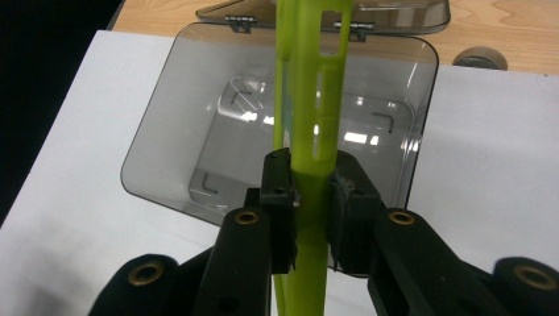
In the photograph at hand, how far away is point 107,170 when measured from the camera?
384 millimetres

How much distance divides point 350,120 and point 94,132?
35.8 cm

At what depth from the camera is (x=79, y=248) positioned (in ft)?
1.195

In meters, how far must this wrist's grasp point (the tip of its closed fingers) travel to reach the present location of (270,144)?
0.213

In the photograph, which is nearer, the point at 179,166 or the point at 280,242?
the point at 280,242

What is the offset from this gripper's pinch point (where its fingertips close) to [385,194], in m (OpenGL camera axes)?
(0.093, -0.029, -0.161)

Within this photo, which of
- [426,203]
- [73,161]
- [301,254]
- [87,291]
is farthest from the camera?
[73,161]

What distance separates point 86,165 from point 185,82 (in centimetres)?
22.0

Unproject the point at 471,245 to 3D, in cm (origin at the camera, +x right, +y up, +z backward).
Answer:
(16.5, -7.6, -24.4)

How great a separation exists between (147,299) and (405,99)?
297mm

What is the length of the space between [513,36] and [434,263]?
35.6 centimetres

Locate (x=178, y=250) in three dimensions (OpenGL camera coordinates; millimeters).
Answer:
(-113, -106, -323)

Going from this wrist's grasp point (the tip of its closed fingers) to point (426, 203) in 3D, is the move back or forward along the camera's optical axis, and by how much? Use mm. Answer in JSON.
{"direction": "forward", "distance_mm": 150}

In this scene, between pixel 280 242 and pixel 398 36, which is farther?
pixel 398 36

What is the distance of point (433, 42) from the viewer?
319 millimetres

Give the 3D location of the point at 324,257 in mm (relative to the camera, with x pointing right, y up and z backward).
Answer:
(15, -33, -94)

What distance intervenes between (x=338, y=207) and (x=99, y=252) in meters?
0.377

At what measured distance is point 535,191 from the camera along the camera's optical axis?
0.240m

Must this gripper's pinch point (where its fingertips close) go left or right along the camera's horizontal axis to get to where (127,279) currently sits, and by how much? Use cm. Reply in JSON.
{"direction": "left", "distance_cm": 3.9}

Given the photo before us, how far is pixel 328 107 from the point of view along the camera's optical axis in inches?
3.25

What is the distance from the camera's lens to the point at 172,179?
311 mm

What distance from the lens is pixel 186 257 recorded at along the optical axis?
318 mm

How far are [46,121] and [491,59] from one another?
0.736 meters

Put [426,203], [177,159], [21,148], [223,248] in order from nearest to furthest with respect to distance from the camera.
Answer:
[223,248] < [426,203] < [177,159] < [21,148]

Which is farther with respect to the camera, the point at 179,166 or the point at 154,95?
the point at 179,166

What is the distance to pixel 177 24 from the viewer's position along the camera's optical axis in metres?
0.424

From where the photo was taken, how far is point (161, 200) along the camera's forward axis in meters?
0.253
